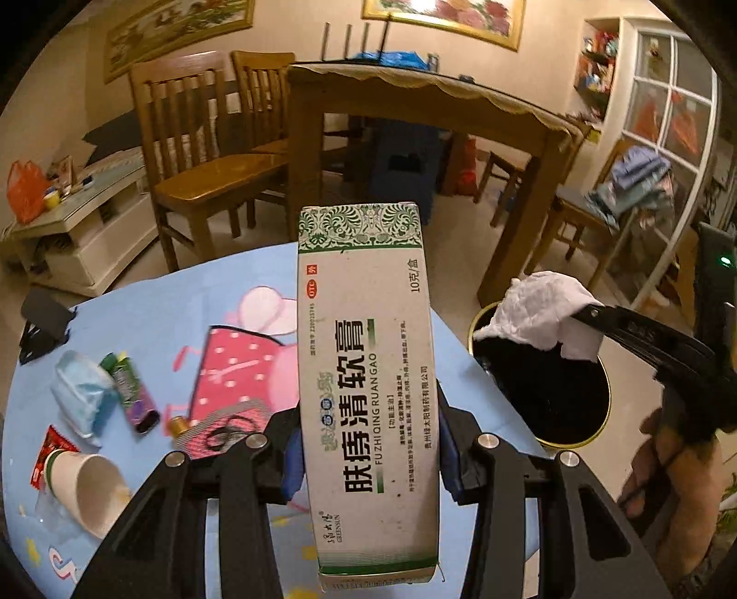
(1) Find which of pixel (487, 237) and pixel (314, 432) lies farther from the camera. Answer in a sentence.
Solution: Pixel (487, 237) lies farther out.
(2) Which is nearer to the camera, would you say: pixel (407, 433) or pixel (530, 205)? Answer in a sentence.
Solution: Pretty sure it's pixel (407, 433).
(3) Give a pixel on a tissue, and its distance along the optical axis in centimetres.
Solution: (539, 314), 20.8 centimetres
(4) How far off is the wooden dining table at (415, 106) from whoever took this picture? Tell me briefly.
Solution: Roughly 58.5 centimetres from the viewpoint.
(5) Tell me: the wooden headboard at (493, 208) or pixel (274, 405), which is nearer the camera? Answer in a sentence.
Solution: I can't find the wooden headboard in this picture.
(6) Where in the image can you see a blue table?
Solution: (152, 323)
